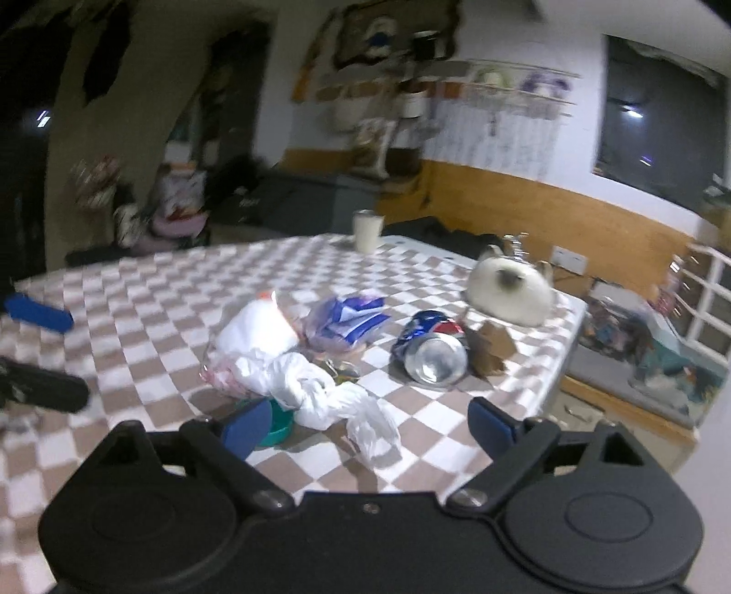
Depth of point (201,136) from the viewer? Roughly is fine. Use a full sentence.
The range from the camera to point (201,136) is 83 in.
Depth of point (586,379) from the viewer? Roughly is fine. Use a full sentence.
The range from the camera to point (586,379) is 35 in.
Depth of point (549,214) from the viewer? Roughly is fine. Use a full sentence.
The range from the camera to point (549,214) is 53 in.
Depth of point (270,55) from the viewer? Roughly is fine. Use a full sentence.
The range from the camera to point (270,55) is 72 in.
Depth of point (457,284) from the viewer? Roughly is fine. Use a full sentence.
The range from the camera to point (457,284) is 29 in.
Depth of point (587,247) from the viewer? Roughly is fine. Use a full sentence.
The range from the camera to point (587,247) is 50 in.
